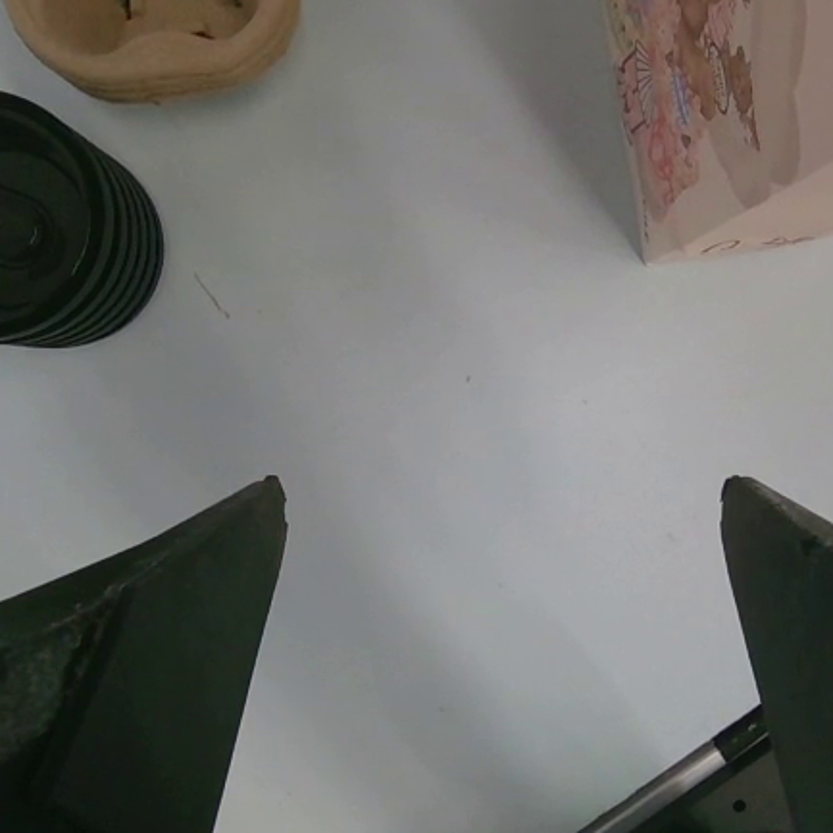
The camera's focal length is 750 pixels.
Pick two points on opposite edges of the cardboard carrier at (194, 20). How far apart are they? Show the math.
Physical size ≈ 10.5 cm
Edges: (10, 20), (299, 20)
Apparent size = 299 − 10 = 289 px
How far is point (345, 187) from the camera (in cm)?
34.7
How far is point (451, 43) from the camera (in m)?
0.347
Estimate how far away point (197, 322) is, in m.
0.346
